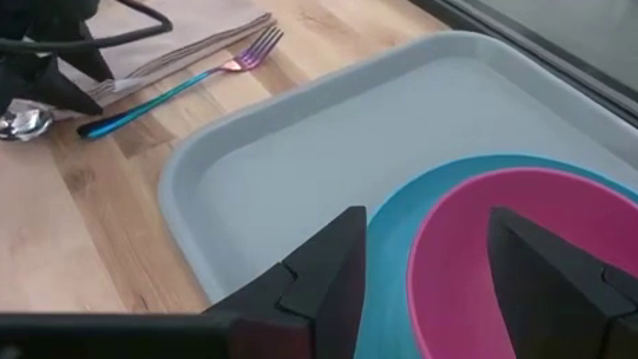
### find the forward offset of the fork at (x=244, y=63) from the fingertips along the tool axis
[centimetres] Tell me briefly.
Around 35.1 centimeters forward.

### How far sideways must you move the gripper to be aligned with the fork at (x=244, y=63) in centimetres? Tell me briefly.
Maybe 15.3 centimeters left.

